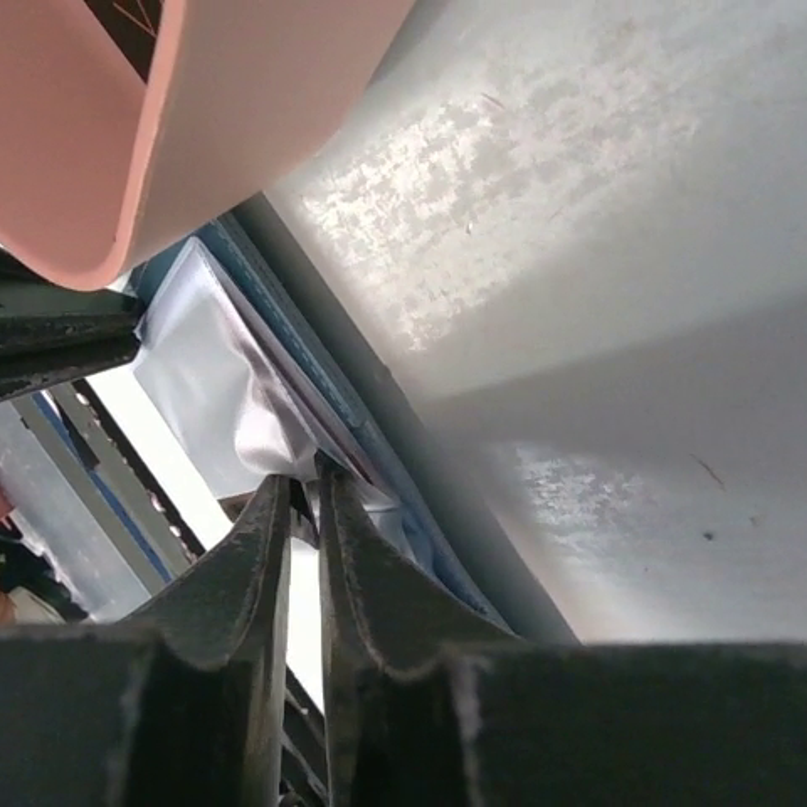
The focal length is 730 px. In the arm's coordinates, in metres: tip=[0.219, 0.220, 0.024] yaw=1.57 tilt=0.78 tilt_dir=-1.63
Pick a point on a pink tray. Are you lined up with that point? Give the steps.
Pink tray: pixel (89, 160)
Where the gripper would land, going straight down: (352, 446)
Error right in the picture: about -0.036 m
Error up in the picture: about 0.064 m
Picture right, in the arm's axes = (cos(yaw), sin(yaw)) = (cos(1.57), sin(1.57)) = (0.001, 1.000)
Picture up, in the arm's axes = (-sin(yaw), cos(yaw)) = (-1.000, 0.001)
Move = error right * picture right + error up * picture up = -0.036 * (0.001, 1.000) + 0.064 * (-1.000, 0.001) = (-0.064, -0.036) m
Target = tip + move = (0.219, 0.220) + (-0.064, -0.036) = (0.155, 0.184) m
Length of the move = sqrt((-0.064)^2 + (-0.036)^2) = 0.073 m
Lined up (within 0.02 m)? 0.073 >= 0.02, so no
